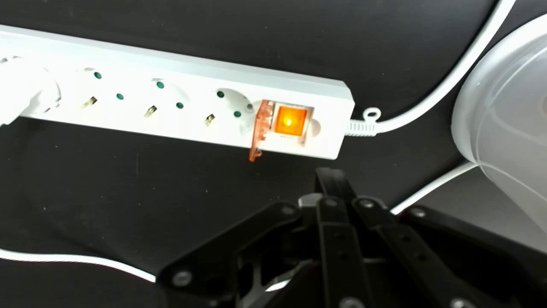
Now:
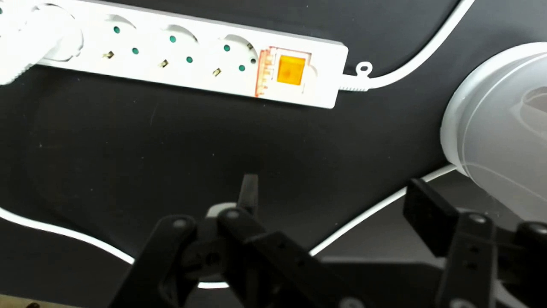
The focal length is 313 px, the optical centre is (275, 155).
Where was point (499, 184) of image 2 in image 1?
[521, 200]
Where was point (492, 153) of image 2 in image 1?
[509, 166]
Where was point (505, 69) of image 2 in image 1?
[521, 54]
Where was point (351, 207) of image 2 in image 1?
hidden
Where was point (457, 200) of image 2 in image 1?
[483, 194]
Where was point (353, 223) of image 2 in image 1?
hidden
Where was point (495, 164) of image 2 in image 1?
[515, 179]
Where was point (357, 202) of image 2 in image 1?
hidden
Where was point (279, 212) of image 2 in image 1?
hidden
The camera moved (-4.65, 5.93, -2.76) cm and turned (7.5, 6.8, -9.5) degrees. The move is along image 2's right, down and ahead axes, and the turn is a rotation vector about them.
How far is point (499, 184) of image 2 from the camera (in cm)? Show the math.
In image 1: (521, 200)
Lens distortion: small
Without the rotation = (521, 200) rotated by (-7.5, -6.8, 9.5) degrees = (460, 273)
Parallax in y = 273 − 184 = 89 px
Pixels from centre = 273 − 155 = 118 px
Depth = (focal length × move down − pixels from centre × move ahead) ÷ parallax = (313 × 5.93 − 118 × (-2.76)) ÷ 89 = (1856.09 − (-325.68)) ÷ 89 = 2181.77 ÷ 89 = 24.5 cm
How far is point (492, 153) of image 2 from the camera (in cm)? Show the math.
In image 1: (509, 166)
Lens distortion: small
Without the rotation = (509, 166) rotated by (-7.5, -6.8, 9.5) degrees = (452, 239)
Parallax in y = 239 − 153 = 86 px
Pixels from centre = 239 − 155 = 84 px
Depth = (focal length × move down − pixels from centre × move ahead) ÷ parallax = (313 × 5.93 − 84 × (-2.76)) ÷ 86 = (1856.09 − (-231.84)) ÷ 86 = 2087.93 ÷ 86 = 24.3 cm
